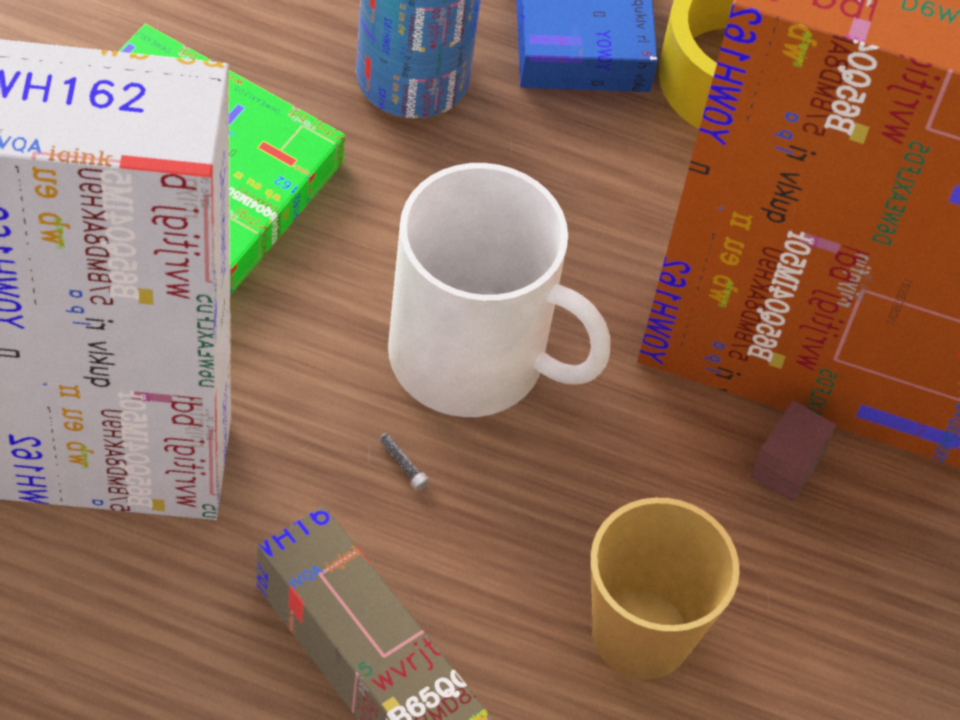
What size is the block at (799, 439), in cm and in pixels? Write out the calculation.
Actual size ~ 4.6 cm
Edge pixels: (770, 488), (815, 413)
Apparent size = sqrt((815 - 770)**2 + (488 - 413)**2) = 87 px
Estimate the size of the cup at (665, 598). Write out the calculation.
Actual size ~ 9.1 cm
Edge pixels: (665, 498), (665, 675)
Apparent size = 675 - 498 = 177 px
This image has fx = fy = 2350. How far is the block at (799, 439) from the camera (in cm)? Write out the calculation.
Distance = focal length * actual size / apparent size = 2350 * 4.6 / 87 = 124.3 cm
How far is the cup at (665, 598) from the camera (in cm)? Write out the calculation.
Distance = focal length * actual size / apparent size = 2350 * 9.1 / 177 = 120.8 cm
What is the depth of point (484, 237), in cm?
123.6
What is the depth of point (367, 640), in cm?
111.2
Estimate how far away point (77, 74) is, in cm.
96.7
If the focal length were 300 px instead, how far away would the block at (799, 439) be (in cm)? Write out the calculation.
Distance = focal length * actual size / apparent size = 300 * 4.6 / 87 = 15.9 cm
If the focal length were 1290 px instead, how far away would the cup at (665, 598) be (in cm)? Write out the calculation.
Distance = focal length * actual size / apparent size = 1290 * 9.1 / 177 = 66.3 cm
